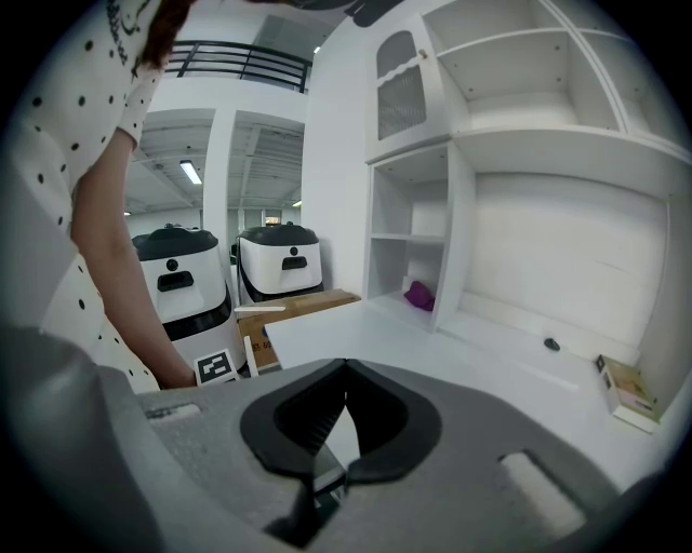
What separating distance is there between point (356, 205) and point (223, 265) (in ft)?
4.46

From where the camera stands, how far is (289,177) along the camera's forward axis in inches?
147.57

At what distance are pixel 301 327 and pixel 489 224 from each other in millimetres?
676

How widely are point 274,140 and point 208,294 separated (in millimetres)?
2787

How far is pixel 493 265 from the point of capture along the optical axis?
1.421 feet

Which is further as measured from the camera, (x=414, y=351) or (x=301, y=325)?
(x=301, y=325)

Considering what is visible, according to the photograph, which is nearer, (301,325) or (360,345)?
(360,345)

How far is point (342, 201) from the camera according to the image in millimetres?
1060

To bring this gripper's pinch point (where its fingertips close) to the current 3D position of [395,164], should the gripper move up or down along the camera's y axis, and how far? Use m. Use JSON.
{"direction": "up", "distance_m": 0.414}

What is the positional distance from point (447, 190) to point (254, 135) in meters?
2.68

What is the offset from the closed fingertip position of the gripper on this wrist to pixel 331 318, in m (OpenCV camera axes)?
(-0.038, 0.071, 0.381)

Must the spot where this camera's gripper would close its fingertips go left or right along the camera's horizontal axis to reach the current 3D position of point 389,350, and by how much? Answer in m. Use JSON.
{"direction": "right", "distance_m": 0.105}

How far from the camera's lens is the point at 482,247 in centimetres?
45.7

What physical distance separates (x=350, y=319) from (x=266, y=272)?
65.8 cm

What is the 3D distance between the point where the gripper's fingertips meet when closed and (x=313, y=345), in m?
0.28

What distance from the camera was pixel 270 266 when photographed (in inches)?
35.67

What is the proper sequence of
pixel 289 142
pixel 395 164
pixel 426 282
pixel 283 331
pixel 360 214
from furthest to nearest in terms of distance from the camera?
pixel 289 142 → pixel 360 214 → pixel 426 282 → pixel 395 164 → pixel 283 331

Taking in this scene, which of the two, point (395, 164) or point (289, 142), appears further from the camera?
point (289, 142)

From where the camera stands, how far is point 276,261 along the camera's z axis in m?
0.92

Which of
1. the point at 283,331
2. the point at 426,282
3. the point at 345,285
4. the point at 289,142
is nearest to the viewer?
the point at 283,331

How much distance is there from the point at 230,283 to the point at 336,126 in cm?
168.9

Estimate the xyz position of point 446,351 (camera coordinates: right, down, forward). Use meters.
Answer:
(0.232, 0.172, 0.327)

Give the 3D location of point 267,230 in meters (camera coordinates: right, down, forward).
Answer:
(-0.478, -0.286, 0.918)

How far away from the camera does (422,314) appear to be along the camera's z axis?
498mm

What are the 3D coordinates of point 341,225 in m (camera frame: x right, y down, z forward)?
(-0.036, -0.364, 1.102)

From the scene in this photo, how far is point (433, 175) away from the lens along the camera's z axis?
1.614 feet

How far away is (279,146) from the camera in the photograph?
227.9 cm
